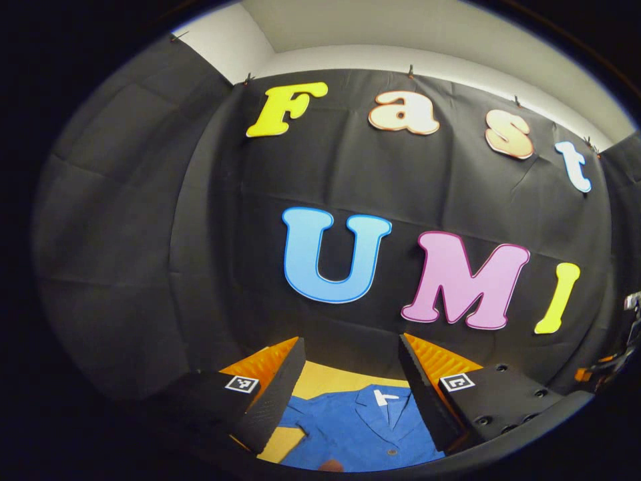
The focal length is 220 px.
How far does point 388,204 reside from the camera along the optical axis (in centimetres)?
58.4

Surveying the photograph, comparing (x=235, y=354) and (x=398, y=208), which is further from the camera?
(x=235, y=354)

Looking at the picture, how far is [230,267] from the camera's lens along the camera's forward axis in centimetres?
78.5

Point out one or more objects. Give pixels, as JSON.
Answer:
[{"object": "blue shirt", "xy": [363, 427]}]

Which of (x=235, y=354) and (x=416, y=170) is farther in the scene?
(x=235, y=354)

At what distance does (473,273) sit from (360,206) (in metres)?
0.397

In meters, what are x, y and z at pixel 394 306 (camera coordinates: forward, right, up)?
(0.578, 0.215, -0.225)

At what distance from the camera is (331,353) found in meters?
0.666

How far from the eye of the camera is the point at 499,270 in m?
0.436

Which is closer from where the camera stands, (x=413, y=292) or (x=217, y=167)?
(x=413, y=292)

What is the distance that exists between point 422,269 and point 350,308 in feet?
0.843

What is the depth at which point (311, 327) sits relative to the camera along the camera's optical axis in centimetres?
68.4

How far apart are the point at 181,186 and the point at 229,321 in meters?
0.663

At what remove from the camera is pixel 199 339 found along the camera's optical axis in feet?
2.343

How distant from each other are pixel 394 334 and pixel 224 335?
0.710 meters

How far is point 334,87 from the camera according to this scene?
646 millimetres

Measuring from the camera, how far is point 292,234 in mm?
680

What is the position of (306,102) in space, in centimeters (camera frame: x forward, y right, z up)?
(68.0, -7.9, 61.6)
